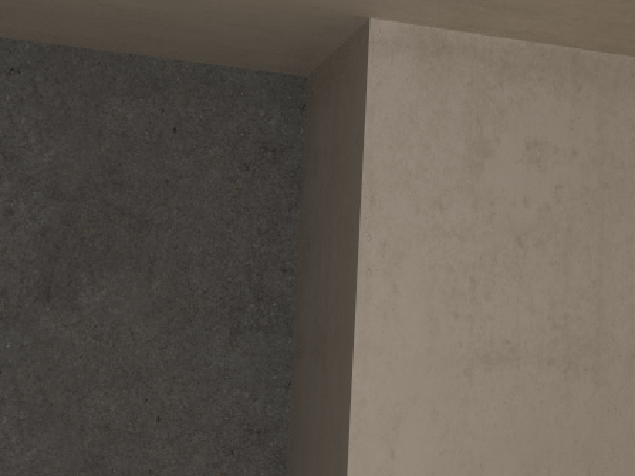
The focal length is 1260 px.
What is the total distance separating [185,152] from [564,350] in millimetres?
1503

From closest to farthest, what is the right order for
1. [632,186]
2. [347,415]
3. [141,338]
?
[347,415], [632,186], [141,338]

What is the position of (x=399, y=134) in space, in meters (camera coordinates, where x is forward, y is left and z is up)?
(3.82, -0.25, 0.31)

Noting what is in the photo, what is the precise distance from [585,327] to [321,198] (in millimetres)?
984

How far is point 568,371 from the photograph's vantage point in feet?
12.7

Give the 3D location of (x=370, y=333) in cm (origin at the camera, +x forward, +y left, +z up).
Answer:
(373, -16, -28)

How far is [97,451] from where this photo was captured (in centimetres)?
429

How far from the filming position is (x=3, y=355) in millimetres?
4254

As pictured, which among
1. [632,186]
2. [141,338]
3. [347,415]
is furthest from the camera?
[141,338]

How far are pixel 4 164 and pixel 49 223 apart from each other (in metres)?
0.24

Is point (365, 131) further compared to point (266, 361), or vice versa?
point (266, 361)

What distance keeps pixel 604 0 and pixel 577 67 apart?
50 cm

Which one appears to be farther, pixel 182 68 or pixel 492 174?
pixel 182 68

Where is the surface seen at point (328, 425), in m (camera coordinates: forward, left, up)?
(3.92, -0.04, -0.59)

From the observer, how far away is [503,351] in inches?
151

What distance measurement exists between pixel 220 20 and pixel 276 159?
2.33 ft

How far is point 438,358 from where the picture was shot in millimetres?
3777

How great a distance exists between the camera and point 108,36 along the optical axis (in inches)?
167

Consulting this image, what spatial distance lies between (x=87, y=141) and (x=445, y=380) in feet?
4.96

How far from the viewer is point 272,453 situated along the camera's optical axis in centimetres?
443

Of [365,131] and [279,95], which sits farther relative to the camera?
[279,95]

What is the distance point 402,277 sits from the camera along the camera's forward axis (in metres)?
3.77

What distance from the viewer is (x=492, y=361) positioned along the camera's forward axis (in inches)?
150
